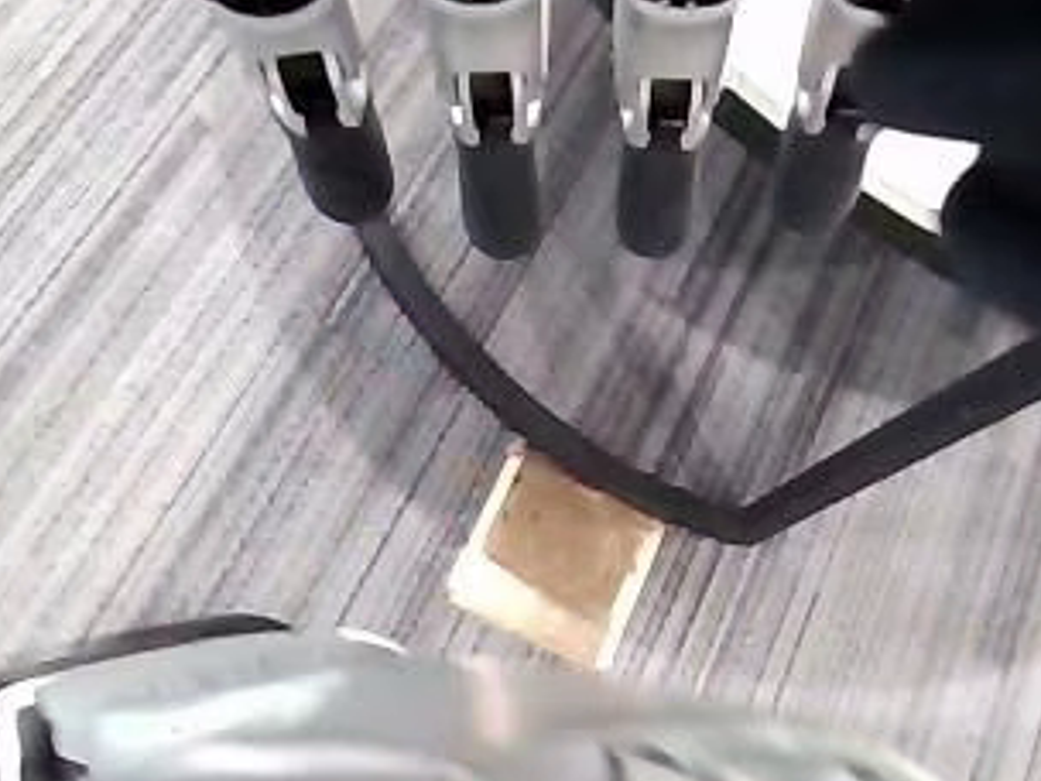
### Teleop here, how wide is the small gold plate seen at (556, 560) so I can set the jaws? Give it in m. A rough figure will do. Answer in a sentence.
The width across the small gold plate seen at (556, 560) works out to 0.10 metres.

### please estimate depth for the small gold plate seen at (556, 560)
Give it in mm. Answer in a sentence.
The distance between the lens and the small gold plate seen at (556, 560) is 617 millimetres.

